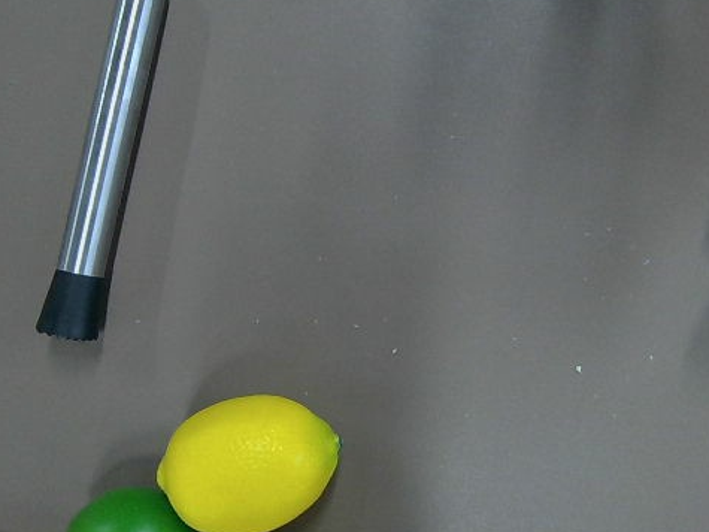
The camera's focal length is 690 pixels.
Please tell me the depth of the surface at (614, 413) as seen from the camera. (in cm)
Approximately 35.6 centimeters

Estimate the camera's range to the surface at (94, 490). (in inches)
Approximately 15.4 inches

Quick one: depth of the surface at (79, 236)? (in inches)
Approximately 14.7 inches

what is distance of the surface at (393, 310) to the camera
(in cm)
Approximately 37.2 centimeters

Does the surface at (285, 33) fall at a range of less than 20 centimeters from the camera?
No

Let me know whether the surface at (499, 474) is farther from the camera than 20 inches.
No

